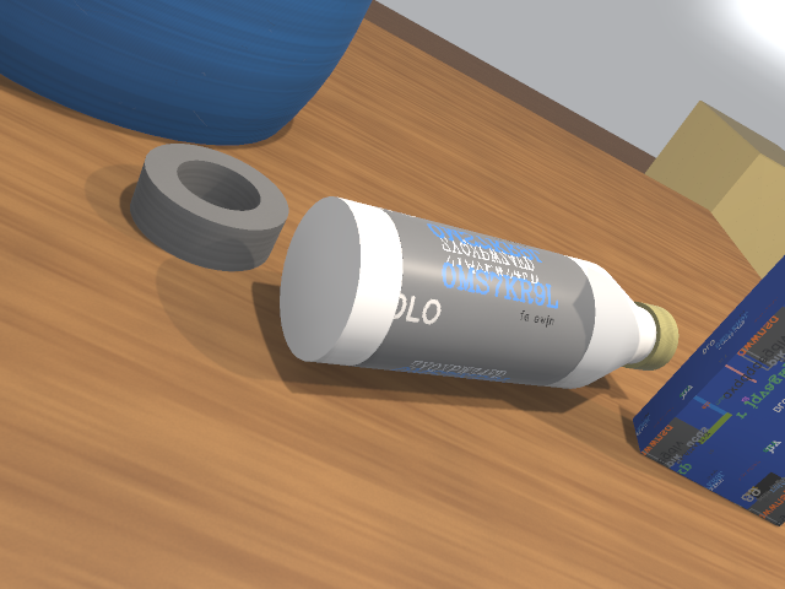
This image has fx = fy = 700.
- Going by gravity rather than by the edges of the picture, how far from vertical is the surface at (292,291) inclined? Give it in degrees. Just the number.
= 0
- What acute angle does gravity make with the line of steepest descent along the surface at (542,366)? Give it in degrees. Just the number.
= 5
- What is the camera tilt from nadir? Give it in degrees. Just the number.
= 61
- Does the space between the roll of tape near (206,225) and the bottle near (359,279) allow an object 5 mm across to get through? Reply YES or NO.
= YES
